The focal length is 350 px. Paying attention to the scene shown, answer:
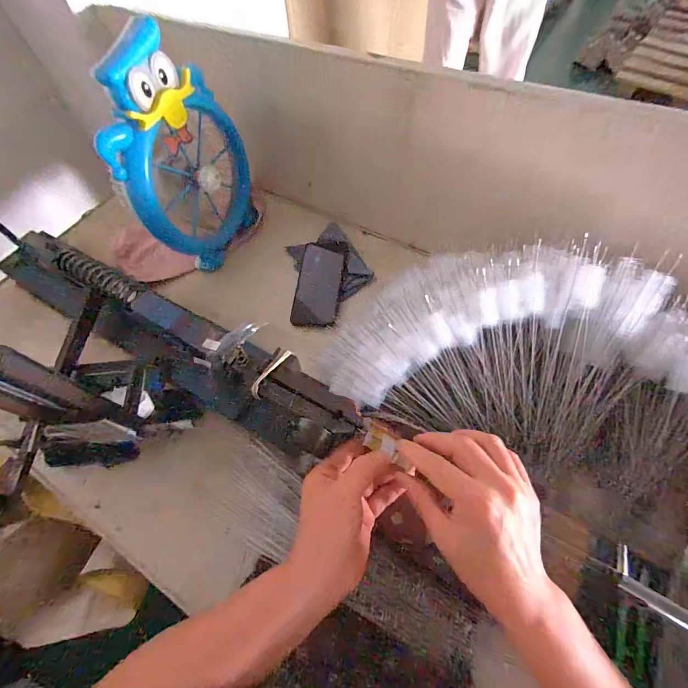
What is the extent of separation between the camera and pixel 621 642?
0.317 meters

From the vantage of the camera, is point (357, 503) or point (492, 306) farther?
point (492, 306)

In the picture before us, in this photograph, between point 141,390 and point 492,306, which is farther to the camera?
point 141,390

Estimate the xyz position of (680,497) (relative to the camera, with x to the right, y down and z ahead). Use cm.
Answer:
(35.9, 16.4, 37.2)

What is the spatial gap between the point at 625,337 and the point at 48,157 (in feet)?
4.440

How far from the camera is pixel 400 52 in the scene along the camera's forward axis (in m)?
2.201

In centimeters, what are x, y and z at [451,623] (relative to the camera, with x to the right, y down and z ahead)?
(11.1, 28.8, 35.9)

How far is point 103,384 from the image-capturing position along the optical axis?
0.419 metres

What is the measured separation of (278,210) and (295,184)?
0.060 m

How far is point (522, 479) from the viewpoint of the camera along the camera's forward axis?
263 millimetres

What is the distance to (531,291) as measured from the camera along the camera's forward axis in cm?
34.8

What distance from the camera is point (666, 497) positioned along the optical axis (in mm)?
379

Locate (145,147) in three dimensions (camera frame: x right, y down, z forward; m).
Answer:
(-0.264, -0.260, 0.462)

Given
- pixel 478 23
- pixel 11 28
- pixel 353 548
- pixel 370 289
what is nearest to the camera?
pixel 353 548

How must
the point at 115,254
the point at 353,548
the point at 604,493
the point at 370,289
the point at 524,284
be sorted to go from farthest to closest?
the point at 115,254 > the point at 370,289 > the point at 604,493 > the point at 524,284 > the point at 353,548

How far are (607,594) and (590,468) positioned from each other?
0.126m

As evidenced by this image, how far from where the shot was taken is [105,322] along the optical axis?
517mm

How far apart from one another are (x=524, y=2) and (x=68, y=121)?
4.922ft

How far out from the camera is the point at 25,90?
82.3cm

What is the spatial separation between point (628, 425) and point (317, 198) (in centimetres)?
60.6

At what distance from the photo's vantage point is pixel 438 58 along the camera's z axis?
4.393 feet

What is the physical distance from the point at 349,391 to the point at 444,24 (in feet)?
4.937

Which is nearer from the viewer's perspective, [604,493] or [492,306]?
[492,306]
